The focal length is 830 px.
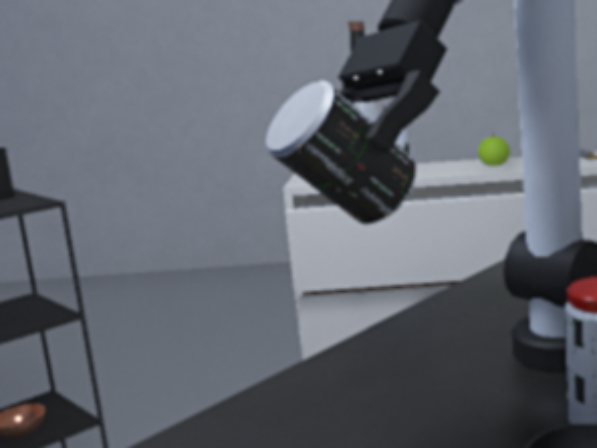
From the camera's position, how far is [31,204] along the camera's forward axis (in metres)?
1.959

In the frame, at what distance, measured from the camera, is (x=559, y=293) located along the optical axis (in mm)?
868

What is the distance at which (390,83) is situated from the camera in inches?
27.30

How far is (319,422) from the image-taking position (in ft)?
2.829

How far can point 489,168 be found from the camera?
63.11 inches

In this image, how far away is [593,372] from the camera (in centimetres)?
72.6

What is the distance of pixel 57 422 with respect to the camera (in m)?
2.109

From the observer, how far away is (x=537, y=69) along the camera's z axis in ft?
2.730
